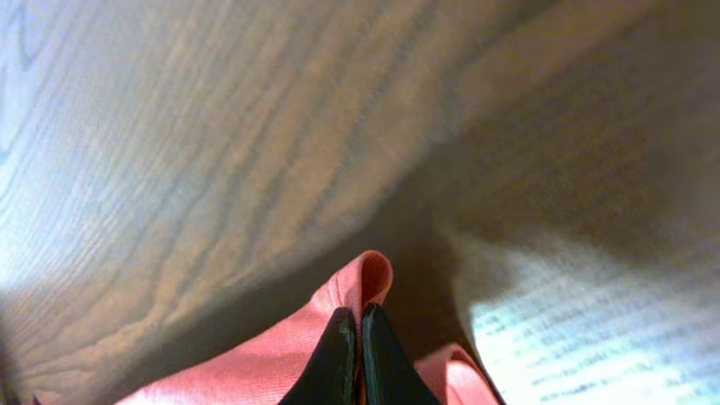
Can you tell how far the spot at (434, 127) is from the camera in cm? 12.3 cm.
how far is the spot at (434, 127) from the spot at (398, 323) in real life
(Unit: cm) It's about 7.4 cm.
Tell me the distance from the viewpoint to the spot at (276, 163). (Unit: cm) I'd estimate 16.4 cm.
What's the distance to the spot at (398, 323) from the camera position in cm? I'd say 14.0 cm.
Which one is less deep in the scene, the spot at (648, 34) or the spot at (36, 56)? Pretty sure it's the spot at (648, 34).
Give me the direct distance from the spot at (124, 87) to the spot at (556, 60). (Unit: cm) About 23.9 cm.
